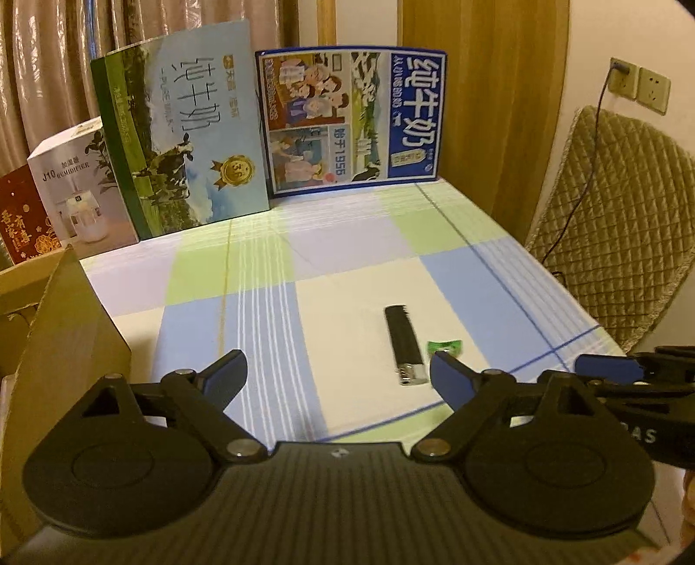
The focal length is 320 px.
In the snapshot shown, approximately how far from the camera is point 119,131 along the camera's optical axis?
0.305 metres

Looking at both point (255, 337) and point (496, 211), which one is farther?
point (496, 211)

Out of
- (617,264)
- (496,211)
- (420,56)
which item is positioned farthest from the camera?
(496,211)

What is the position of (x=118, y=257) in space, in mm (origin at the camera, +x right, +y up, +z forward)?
(-316, 27, 387)

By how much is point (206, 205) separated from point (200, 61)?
198 mm

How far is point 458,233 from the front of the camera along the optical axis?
0.410 meters

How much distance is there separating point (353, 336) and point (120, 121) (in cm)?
37.3

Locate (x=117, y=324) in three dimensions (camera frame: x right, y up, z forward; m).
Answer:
(-0.244, -0.053, 0.294)

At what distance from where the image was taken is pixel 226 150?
381 mm

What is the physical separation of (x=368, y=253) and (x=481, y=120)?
467mm

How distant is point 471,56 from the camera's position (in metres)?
0.497

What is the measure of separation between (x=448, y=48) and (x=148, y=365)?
2.219 feet

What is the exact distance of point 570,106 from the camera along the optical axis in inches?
23.62

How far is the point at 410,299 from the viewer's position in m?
0.321

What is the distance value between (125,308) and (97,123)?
251 mm

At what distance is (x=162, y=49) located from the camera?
0.264 m

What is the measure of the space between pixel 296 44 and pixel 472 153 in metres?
0.892

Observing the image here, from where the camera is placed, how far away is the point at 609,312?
0.565 m

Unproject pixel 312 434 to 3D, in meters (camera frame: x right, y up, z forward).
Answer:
(-0.020, -0.116, 0.218)

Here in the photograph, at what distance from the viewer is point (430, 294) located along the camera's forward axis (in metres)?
0.326

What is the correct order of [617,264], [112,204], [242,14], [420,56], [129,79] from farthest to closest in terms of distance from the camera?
[242,14]
[617,264]
[420,56]
[112,204]
[129,79]

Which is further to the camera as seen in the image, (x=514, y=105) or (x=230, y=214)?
(x=514, y=105)

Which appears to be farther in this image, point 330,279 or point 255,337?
point 330,279
